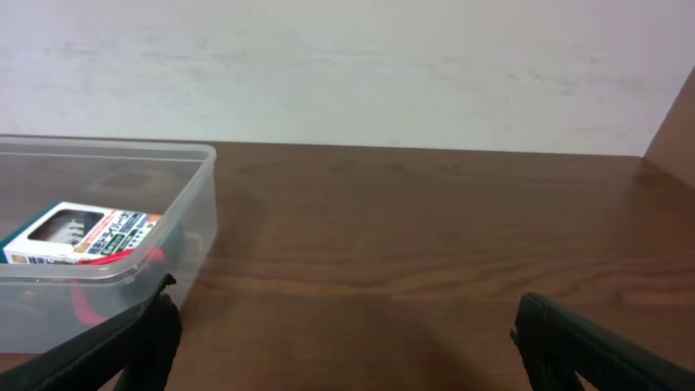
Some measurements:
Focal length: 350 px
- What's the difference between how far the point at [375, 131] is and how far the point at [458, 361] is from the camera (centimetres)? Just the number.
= 33.3
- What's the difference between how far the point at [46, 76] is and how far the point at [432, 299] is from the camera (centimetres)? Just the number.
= 23.1
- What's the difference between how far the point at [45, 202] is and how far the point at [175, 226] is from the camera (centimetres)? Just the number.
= 12.9
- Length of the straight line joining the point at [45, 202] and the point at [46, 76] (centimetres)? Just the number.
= 29.3
